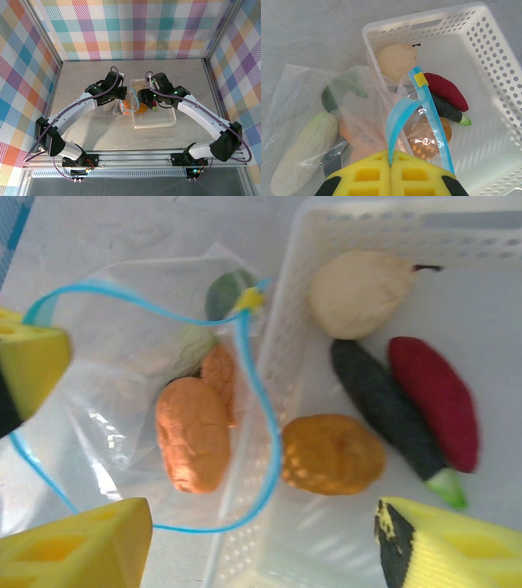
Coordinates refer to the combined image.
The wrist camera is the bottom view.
How far forward, along the gripper's axis, is the dark eggplant seen at (x=383, y=409) from the tips of the jaws?
[a] 9.1 cm
[b] 15.3 cm
[c] 25.5 cm
b

Estimate the left/right move needed to align the gripper with the dark eggplant seen at (x=383, y=409).
[a] right: 9.7 cm
[b] left: 9.7 cm
a

